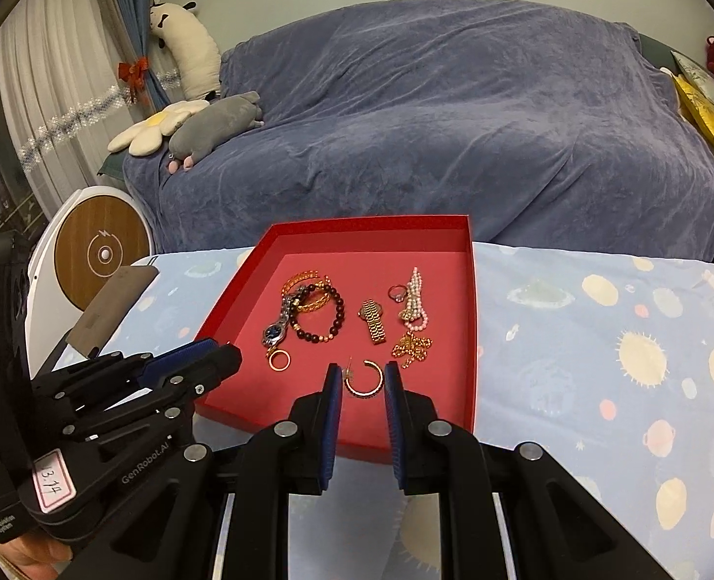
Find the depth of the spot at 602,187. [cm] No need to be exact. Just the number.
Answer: 54
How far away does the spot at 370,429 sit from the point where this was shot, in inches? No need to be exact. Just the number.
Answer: 8
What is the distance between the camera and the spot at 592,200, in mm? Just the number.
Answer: 562
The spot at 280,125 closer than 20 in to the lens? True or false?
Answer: False
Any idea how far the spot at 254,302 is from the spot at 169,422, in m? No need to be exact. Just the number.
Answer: 0.26
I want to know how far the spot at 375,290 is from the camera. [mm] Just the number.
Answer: 315
